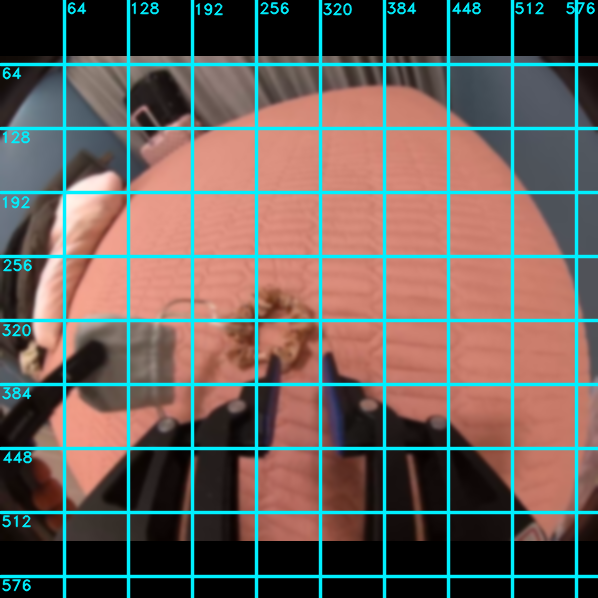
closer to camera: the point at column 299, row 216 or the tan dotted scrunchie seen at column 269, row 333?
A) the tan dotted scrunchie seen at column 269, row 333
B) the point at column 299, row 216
A) the tan dotted scrunchie seen at column 269, row 333

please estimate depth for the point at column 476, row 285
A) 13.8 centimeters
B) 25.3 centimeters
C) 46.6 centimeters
A) 13.8 centimeters

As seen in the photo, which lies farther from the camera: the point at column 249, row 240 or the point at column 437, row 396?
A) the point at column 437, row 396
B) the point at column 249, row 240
B) the point at column 249, row 240

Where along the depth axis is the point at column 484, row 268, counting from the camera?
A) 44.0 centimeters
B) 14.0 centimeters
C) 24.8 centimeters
B) 14.0 centimeters

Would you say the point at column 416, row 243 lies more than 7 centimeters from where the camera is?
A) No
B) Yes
B) Yes

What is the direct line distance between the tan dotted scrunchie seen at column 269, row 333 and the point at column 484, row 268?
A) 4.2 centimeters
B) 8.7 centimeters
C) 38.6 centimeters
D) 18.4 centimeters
D) 18.4 centimeters

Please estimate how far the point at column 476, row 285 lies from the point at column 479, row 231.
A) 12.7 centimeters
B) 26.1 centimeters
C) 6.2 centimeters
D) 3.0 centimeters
C) 6.2 centimeters

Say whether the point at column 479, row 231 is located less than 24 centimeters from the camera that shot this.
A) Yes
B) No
A) Yes

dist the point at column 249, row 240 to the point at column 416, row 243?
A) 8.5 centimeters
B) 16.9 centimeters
B) 16.9 centimeters

